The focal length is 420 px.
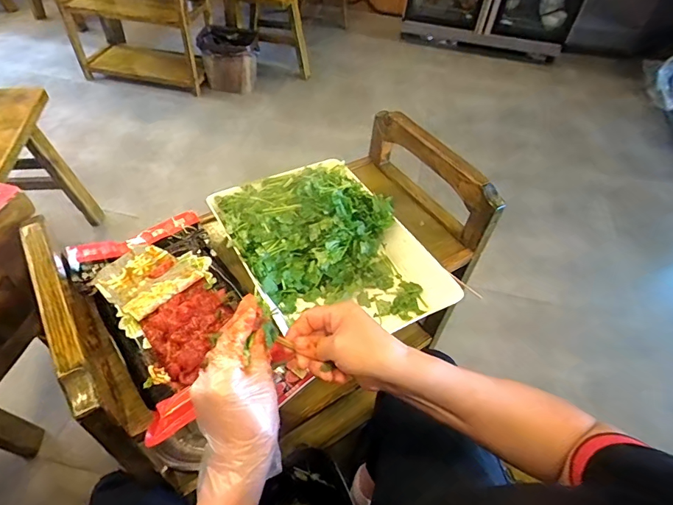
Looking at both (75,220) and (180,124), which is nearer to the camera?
(75,220)

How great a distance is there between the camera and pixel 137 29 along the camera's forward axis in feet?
6.544

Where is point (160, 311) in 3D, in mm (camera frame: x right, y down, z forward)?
(-218, 73, 521)

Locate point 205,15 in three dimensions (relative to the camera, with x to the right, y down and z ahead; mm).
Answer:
(-553, -1001, 1785)

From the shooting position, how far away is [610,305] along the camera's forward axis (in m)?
1.376

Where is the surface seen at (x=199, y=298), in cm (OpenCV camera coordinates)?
(-17.6, 5.9, 54.4)

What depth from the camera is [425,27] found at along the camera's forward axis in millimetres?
1771

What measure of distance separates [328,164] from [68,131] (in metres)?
1.447

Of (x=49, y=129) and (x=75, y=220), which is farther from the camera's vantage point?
(x=49, y=129)

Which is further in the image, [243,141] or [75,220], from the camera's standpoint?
[243,141]

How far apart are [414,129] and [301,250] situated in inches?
10.91

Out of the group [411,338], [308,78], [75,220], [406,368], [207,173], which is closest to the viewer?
[406,368]

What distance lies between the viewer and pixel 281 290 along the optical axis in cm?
56.9

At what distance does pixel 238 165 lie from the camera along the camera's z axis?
1543 millimetres

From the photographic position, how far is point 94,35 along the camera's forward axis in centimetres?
213.1

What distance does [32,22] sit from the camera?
2.157 m

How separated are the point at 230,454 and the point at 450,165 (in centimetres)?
48.5

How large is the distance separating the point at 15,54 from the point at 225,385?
2.360 m

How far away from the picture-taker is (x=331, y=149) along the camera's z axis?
142.5cm

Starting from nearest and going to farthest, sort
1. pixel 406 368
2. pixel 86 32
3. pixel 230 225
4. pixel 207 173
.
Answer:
pixel 406 368 → pixel 230 225 → pixel 207 173 → pixel 86 32

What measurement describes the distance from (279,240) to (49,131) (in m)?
1.566

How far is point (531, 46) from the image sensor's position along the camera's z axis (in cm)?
136.0

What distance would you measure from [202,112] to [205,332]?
1421 mm
